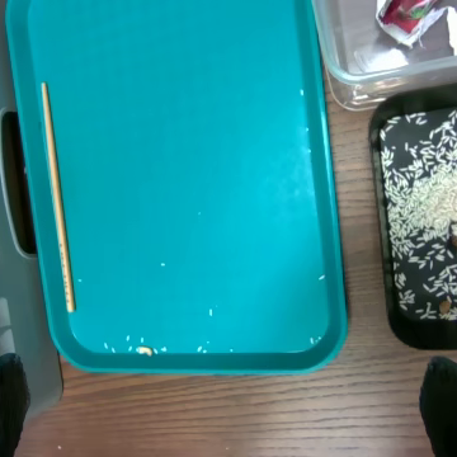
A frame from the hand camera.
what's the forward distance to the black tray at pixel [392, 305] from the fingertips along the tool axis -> 20.7 cm
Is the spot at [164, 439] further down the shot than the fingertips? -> yes
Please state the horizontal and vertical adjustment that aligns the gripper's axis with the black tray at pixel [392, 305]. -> 13.8 cm right; 12.6 cm down
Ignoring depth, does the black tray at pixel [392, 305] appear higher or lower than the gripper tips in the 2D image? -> higher
